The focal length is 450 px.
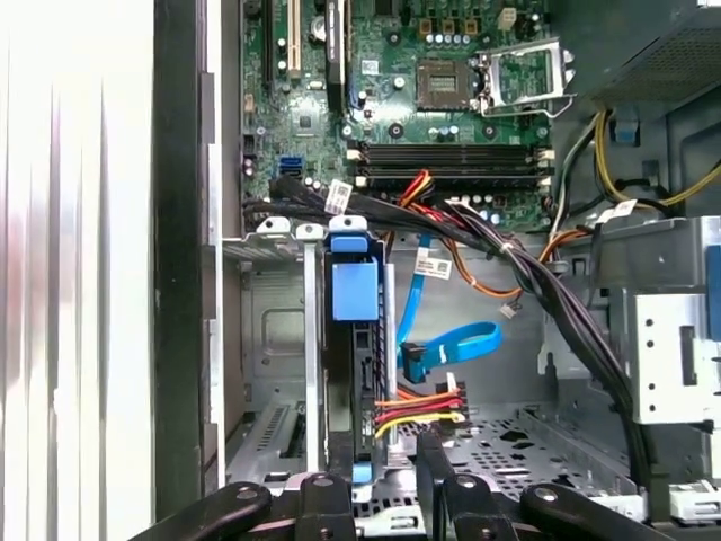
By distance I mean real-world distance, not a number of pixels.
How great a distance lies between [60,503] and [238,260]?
0.240 m

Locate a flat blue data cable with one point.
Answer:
[456, 342]

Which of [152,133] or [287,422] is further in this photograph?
[287,422]

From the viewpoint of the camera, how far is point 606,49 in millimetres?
294

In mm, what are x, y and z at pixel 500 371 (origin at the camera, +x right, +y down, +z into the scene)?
(117, 79, 367)

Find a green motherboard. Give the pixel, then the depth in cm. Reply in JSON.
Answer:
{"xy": [451, 68], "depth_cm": 35.4}

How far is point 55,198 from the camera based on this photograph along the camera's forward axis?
35.3 centimetres

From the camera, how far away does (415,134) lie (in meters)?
0.353

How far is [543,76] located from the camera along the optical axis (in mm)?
355

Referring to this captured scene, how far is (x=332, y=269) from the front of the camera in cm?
20.6

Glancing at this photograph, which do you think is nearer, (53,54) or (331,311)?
(331,311)

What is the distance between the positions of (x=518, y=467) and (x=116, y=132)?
14.99 inches

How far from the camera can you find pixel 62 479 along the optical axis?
1.147ft

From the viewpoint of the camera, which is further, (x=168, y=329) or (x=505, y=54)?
(x=505, y=54)

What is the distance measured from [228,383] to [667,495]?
245 millimetres

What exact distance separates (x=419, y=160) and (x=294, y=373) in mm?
193

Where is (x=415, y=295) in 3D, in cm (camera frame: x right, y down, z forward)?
(3.9, 1.4, 30.9)

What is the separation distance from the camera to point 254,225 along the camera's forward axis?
338 millimetres

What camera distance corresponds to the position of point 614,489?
0.230 metres
